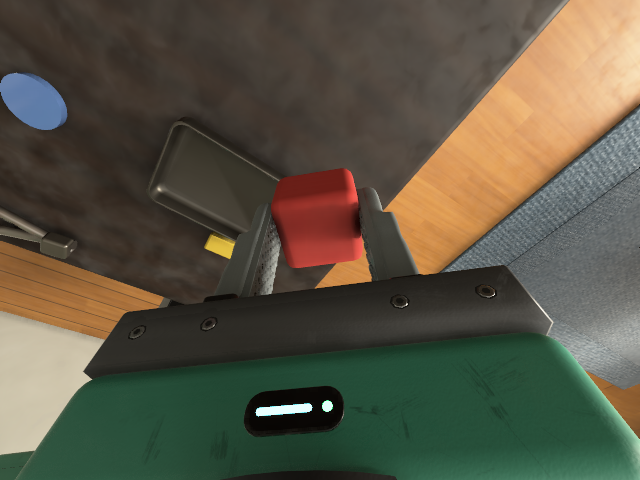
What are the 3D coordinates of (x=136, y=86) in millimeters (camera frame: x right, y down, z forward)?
(-170, -142, 262)

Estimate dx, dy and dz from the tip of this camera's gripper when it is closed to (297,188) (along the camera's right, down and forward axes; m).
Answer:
(-0.011, -0.010, -0.014)

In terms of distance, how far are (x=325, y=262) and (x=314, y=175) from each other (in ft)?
0.16

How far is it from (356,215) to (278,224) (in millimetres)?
40

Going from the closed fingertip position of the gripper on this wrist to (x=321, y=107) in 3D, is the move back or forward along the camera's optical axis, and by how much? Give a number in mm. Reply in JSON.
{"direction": "forward", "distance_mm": 112}

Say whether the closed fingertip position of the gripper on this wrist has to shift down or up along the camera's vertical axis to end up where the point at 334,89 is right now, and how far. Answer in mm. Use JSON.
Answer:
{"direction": "up", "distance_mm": 124}

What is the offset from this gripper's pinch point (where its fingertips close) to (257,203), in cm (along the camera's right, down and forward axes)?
(-7.2, -2.6, 17.0)

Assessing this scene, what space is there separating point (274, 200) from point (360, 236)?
0.05 metres

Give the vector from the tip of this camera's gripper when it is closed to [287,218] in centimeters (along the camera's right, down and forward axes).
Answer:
(-1.5, 0.6, -2.1)

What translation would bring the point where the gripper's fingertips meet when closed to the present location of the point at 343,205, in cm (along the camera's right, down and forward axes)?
(1.3, 0.0, -2.5)

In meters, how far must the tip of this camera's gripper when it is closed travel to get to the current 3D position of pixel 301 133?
0.16

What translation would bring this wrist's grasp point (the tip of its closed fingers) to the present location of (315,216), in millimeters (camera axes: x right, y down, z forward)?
(-1, 5, -22)

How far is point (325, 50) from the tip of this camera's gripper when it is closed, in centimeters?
17.1

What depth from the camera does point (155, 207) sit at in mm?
338

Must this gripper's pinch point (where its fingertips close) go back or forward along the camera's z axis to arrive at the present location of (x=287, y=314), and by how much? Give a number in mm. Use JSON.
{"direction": "back", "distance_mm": 90}

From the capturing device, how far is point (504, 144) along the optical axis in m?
1.13

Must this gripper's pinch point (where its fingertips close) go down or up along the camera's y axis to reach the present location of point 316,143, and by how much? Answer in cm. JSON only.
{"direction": "up", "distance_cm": 8.4}

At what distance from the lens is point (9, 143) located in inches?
11.45

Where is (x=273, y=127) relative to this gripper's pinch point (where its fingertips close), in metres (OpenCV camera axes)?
(-0.046, -0.096, 0.122)

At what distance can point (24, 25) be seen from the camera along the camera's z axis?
234 millimetres
